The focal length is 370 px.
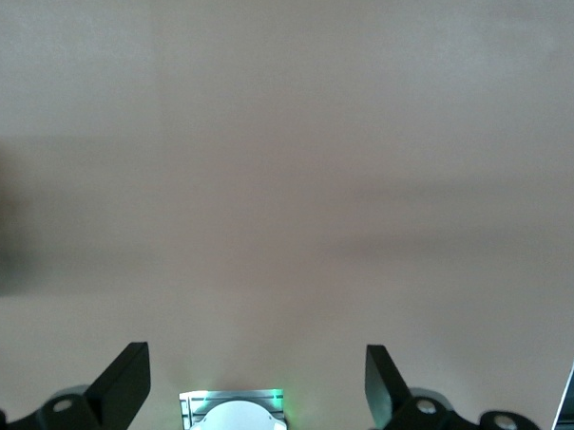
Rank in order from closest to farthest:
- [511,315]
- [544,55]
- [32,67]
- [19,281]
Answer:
[32,67], [544,55], [19,281], [511,315]

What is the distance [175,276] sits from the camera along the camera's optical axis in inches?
24.06

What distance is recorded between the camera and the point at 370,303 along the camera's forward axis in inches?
25.49

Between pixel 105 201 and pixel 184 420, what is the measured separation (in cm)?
45.5

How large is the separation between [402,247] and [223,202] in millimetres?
304

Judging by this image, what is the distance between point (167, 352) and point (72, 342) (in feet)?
0.544

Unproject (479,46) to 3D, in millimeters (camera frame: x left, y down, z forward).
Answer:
(-275, -242, 525)

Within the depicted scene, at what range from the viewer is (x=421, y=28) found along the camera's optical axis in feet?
1.687

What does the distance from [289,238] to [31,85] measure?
43.1 centimetres

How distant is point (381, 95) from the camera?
539mm

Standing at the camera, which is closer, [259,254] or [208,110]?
[208,110]

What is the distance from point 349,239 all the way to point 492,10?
1.268 ft

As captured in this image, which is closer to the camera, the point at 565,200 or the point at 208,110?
the point at 208,110

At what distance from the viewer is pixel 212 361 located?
0.668 m

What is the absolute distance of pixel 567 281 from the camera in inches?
25.84

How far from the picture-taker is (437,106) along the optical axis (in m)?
0.548

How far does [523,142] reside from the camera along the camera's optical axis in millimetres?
573

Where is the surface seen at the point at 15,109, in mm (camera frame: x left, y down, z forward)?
(384, -149, 517)

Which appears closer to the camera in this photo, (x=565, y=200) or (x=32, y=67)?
(x=32, y=67)

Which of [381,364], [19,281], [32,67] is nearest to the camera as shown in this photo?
[381,364]

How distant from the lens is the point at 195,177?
0.561 metres

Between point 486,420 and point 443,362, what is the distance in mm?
688

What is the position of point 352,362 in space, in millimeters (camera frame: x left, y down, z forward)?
(-122, 277, 685)
